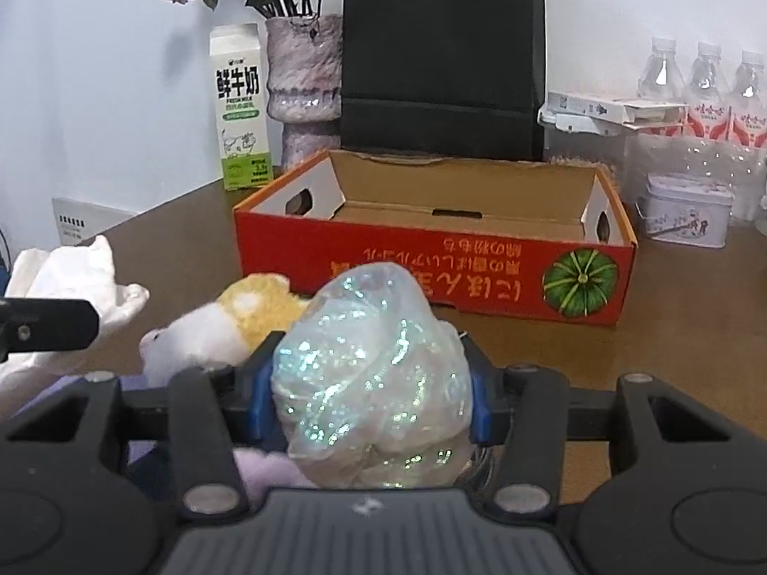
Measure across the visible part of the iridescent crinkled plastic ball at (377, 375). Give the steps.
Real size ≈ 4.1 cm
Edges: (272, 375), (470, 375)
Apparent size = 470 − 272 = 198 px
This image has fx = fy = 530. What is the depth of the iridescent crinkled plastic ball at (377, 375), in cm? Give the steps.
Depth = focal length × real size / apparent size = 530 × 4.1 / 198 = 11.0 cm
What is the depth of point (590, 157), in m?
0.576
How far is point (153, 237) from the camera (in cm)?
57.9
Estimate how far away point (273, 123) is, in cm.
77.9
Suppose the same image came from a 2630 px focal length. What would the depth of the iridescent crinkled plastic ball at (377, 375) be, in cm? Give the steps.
Depth = focal length × real size / apparent size = 2630 × 4.1 / 198 = 54.5 cm
